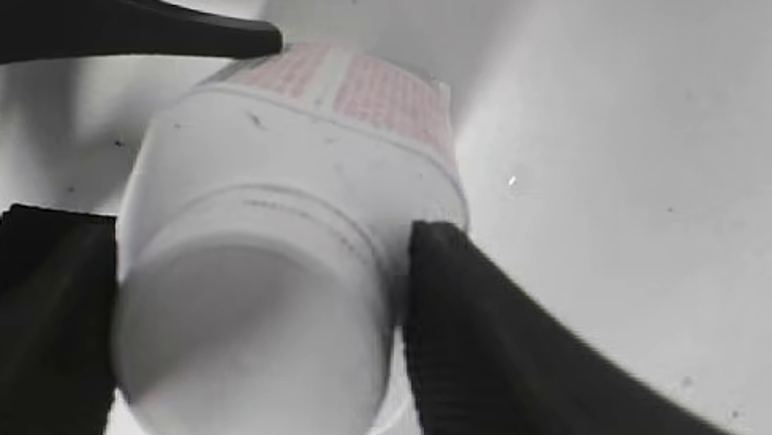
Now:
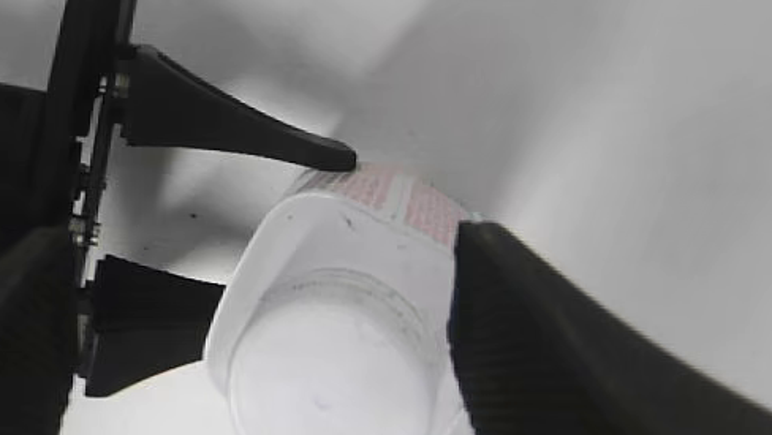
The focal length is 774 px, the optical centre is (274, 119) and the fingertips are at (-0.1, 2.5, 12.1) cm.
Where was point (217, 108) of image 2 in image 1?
[89, 2]
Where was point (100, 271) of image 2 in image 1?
[2, 226]
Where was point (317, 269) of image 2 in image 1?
[219, 189]
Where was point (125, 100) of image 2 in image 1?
out of view
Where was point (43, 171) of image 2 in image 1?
out of view
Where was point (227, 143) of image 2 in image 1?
[110, 44]
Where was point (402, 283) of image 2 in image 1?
[335, 191]
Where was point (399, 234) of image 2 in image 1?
[326, 125]
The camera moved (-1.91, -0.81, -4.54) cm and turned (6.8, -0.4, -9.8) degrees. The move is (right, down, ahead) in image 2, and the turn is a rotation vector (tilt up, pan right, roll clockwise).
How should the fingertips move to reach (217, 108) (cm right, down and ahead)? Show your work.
Same point in image 1: (89, 2)
Lens distortion: small
With the camera's turn undone = (89, 2) rotated by (-6.8, 0.4, 9.8) degrees = (112, 66)
Disparity in x = 112 - 217 = -105 px
Pixels from centre = 112 - 274 = -162 px
Depth = (focal length * move right - pixels from centre * move ahead) / disparity = (774 * (-1.91) - (-162) * (-4.54)) / (-105) = (-1478.34 - 735.48) / (-105) = -2213.82 / (-105) = 21.1 cm
Right of the camera = (x - centre x) * depth / focal length = (217 - 274) * 21.1 / 774 = -1.6 cm
Down from the camera = (y - centre y) * depth / focal length = (108 - 119) * 21.1 / 774 = -0.3 cm
From the fingertips = (right, down, depth) - fingertips = (-1.6, -0.3, 21.1) - (-0.1, 2.5, 12.1) = (-1.5, -2.8, 9.0) cm
Is that point where the fingertips would close? no
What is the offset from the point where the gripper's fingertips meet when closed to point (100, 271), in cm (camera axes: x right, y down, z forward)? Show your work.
Same point in image 1: (2, 226)
Lens distortion: small
With the camera's turn undone = (2, 226) rotated by (-6.8, 0.4, 9.8) degrees = (-20, 272)
Disparity in x = -20 - 100 = -120 px
Pixels from centre = -20 - 274 = -294 px
Depth = (focal length * move right - pixels from centre * move ahead) / disparity = (774 * (-1.91) - (-294) * (-4.54)) / (-120) = (-1478.34 - 1334.76) / (-120) = -2813.1 / (-120) = 23.4 cm
Right of the camera = (x - centre x) * depth / focal length = (100 - 274) * 23.4 / 774 = -5.3 cm
Down from the camera = (y - centre y) * depth / focal length = (271 - 119) * 23.4 / 774 = 4.6 cm
From the fingertips = (right, down, depth) - fingertips = (-5.3, 4.6, 23.4) - (-0.1, 2.5, 12.1) = (-5.2, 2.1, 11.3) cm
Is that point where the fingertips would close? no
